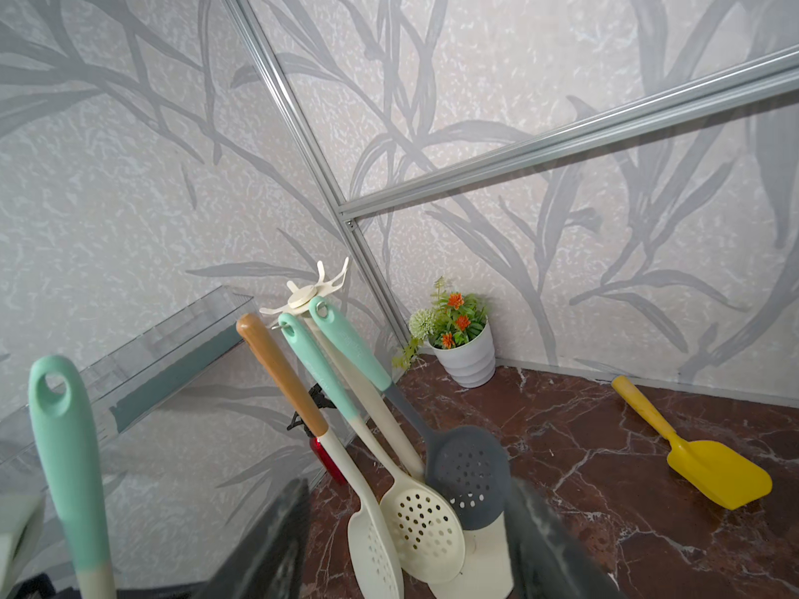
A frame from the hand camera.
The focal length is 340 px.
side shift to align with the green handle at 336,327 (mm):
left by 56
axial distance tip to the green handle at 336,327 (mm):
172
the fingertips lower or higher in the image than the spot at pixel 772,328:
lower
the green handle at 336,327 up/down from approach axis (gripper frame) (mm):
down by 52
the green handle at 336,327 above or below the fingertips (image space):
above
